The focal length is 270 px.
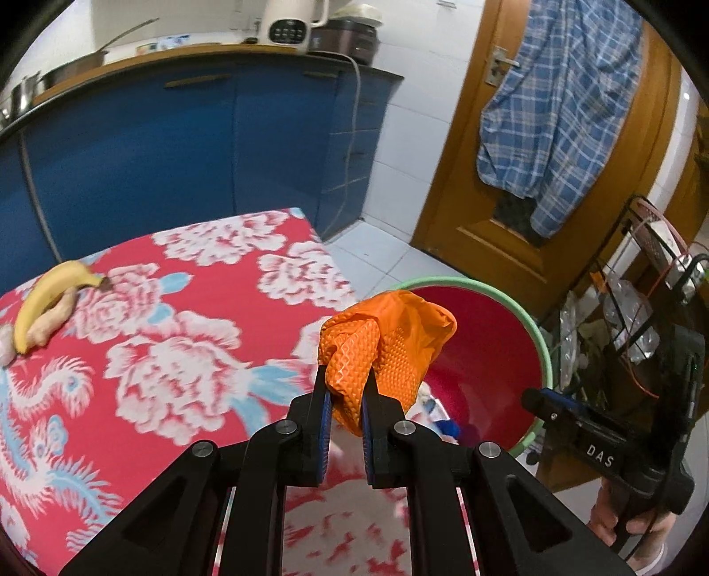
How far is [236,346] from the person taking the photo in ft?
0.693

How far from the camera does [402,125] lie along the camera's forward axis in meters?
0.996

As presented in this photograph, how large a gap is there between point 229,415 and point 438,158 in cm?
118.9

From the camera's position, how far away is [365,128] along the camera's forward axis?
944 millimetres

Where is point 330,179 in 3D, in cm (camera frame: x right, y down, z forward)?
(-6.7, -46.8, 96.4)

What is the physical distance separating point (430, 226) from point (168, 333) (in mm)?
1194

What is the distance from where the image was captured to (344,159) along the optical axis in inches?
37.76

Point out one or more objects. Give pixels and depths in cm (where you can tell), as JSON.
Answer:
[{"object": "crumpled orange glove", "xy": [390, 336], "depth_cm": 12.6}, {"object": "ginger root", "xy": [53, 317]}]

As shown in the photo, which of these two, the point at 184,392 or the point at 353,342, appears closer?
the point at 353,342

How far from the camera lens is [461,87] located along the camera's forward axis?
0.753m

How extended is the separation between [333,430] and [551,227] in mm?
1080

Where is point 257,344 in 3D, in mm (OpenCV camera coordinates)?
(-76, 35, 217)

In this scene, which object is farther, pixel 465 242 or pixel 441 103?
pixel 465 242

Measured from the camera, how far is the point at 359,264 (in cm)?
116.9

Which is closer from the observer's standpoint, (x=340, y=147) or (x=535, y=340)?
(x=535, y=340)

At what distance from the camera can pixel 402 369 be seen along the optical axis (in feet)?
0.417

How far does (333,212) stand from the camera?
3.679 ft

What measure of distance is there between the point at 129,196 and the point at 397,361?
0.570 m
